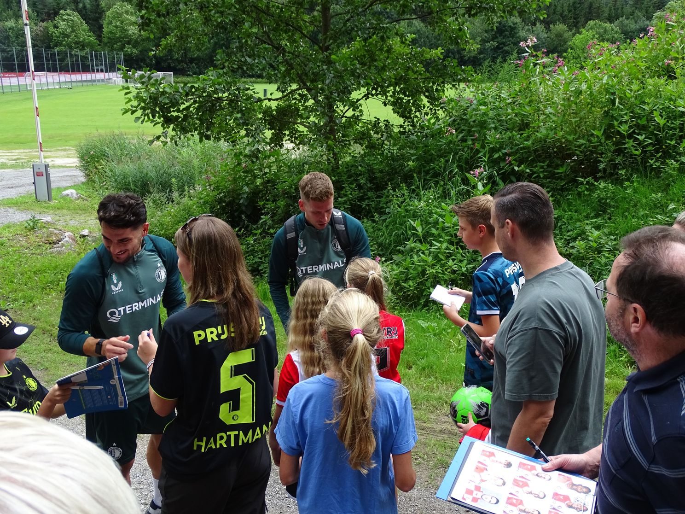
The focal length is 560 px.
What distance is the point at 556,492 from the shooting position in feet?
6.73

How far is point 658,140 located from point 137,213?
23.5 feet

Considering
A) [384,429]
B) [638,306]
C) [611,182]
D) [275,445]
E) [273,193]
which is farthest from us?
[273,193]

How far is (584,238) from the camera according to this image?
6762mm

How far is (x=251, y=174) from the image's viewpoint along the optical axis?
9.25 m

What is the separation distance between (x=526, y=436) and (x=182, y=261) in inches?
71.8

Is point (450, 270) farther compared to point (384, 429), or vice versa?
point (450, 270)

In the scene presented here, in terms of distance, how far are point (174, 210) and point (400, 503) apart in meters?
8.08

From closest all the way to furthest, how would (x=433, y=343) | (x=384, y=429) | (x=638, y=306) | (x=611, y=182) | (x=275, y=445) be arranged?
(x=638, y=306)
(x=384, y=429)
(x=275, y=445)
(x=433, y=343)
(x=611, y=182)

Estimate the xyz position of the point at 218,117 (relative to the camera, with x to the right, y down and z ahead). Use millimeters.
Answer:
(-1821, -2052, 8188)

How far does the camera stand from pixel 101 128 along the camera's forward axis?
33.8m

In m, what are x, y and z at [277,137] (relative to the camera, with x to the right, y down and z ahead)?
(-1.08, -1.99, 9.30)

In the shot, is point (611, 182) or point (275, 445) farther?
point (611, 182)

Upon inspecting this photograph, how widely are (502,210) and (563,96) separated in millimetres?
6695

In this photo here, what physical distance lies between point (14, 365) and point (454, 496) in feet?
7.98

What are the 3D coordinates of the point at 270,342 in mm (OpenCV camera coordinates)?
(-358, 427, 2762)

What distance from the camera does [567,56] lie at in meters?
11.4

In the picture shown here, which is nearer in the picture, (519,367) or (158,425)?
(519,367)

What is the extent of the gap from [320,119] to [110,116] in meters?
36.4

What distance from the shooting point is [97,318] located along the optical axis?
339cm

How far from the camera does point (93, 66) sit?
259 ft

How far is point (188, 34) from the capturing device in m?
8.61

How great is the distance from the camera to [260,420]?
2.73 m
